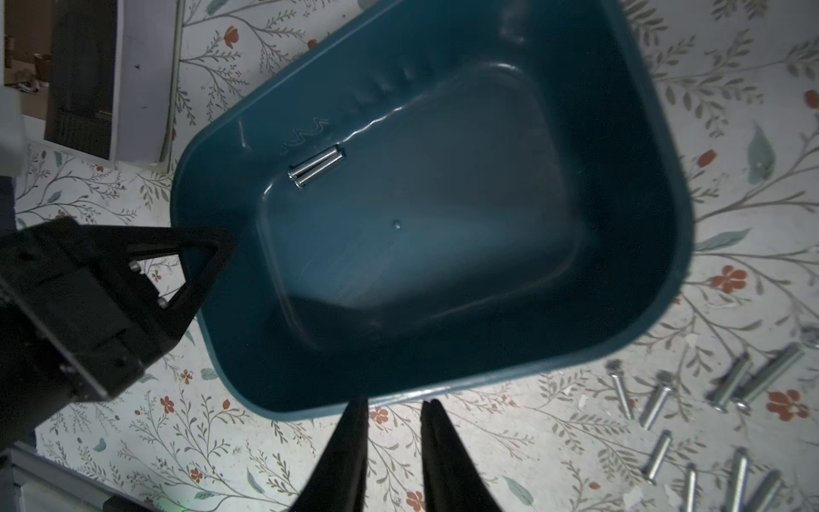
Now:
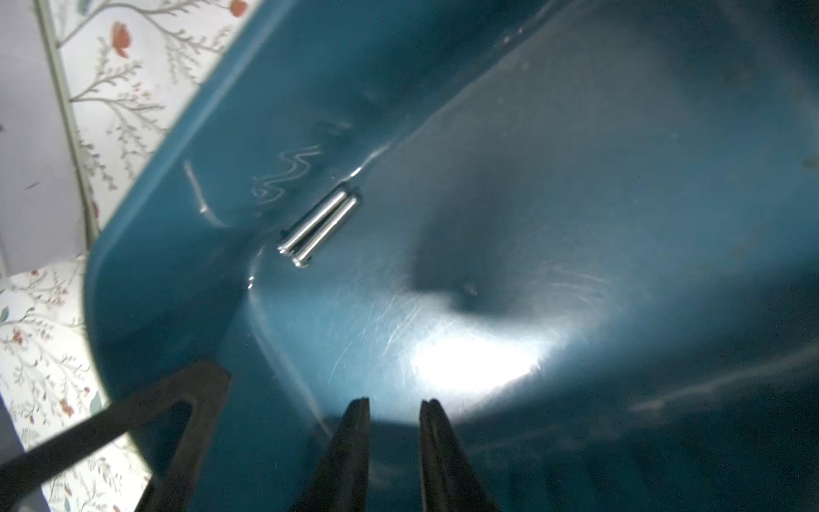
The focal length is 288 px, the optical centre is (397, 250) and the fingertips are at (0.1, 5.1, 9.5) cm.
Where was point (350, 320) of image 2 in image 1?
[322, 233]
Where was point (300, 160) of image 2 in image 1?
[320, 125]
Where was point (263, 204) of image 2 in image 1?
[292, 146]
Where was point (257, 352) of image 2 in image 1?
[258, 243]
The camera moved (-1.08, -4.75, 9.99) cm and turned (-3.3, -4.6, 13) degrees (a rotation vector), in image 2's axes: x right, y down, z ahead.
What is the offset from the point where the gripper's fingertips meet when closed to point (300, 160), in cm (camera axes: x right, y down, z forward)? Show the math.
Same point in image 1: (320, 125)
Lens distortion: small, but non-square pixels can throw off triangulation
Depth by eye ≈ 10.3 cm
Right of the camera ≈ -3.4 cm
Down from the camera ≈ -3.0 cm
From the fingertips = (right, down, depth) - fingertips = (-3.4, -3.0, 10.3) - (0.1, 5.1, 9.5) = (-3.5, -8.1, 0.8) cm
Would the fingertips close on that exact spot? no
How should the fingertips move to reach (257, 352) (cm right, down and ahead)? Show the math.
Same point in image 1: (258, 243)
Lens distortion: small, but non-square pixels can throw off triangulation
Depth by eye ≈ 15.2 cm
Right of the camera ≈ -7.4 cm
Down from the camera ≈ 5.0 cm
From the fingertips = (right, down, depth) - fingertips = (-7.4, 5.0, 15.2) - (0.1, 5.1, 9.5) = (-7.5, -0.1, 5.7) cm
Would the fingertips close on that exact spot? no
